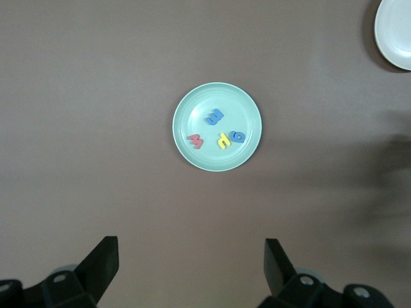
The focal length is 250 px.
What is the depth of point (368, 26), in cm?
54.3
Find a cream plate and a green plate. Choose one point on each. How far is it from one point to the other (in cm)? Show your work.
Cream plate: at (394, 31), depth: about 53.0 cm
Green plate: at (192, 106), depth: about 56.7 cm
Difference in the image plane: about 46.1 cm
Depth difference = 56.7 - 53.0 = 3.7 cm
Straight-line distance = sqrt(difference in the image plane^2 + depth difference^2) = sqrt(46.1^2 + 3.7^2) = 46.2 cm
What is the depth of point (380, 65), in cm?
55.6
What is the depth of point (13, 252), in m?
0.64
